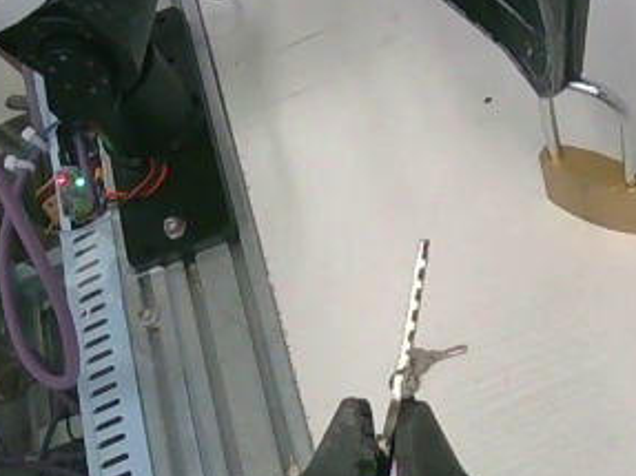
Prompt: From the camera, how far is pixel (x=535, y=100)? Tell me briefly.
Response: Looks like 49.8 cm.

Prompt: What depth does the camera see pixel (x=617, y=419) at? Tell me briefly.
Response: I'd say 39.5 cm.

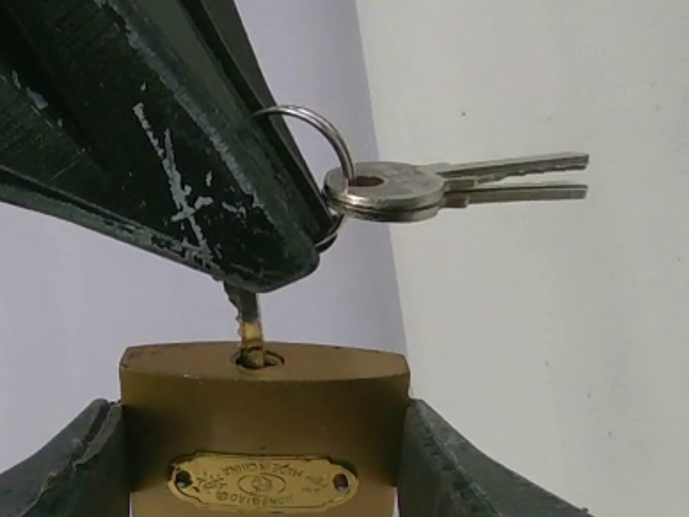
Prompt: From the camera, how far is pixel (x=402, y=127)? Tell me briefly.
Response: Looks like 68.3 cm.

Prompt: What depth does the camera see pixel (x=377, y=505) at? Tell me briefly.
Response: I'd say 13.9 cm.

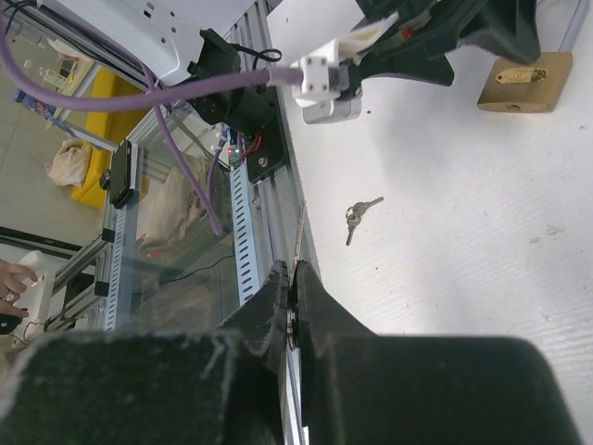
Prompt: From the camera, how far is pixel (x=340, y=24)? Tell me briefly.
Response: Looks like 49.3 cm.

Prompt: What depth does the camera see pixel (x=276, y=257) at? Tell me briefly.
Response: I'd say 43.7 cm.

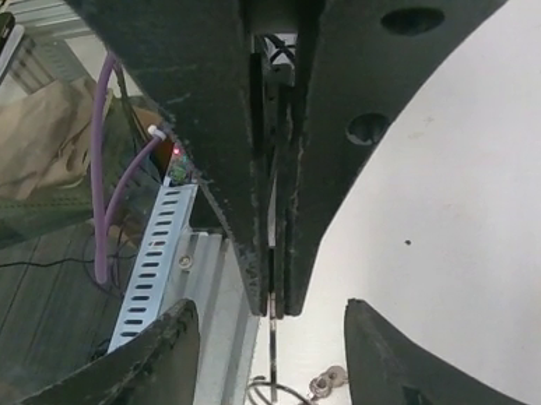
Prompt: From the camera, how far is pixel (x=392, y=46)? Tell me briefly.
Response: Looks like 7.7 cm.

Prompt: What depth does the camera see pixel (x=364, y=268) at? Tell me briefly.
Response: I'd say 41.4 cm.

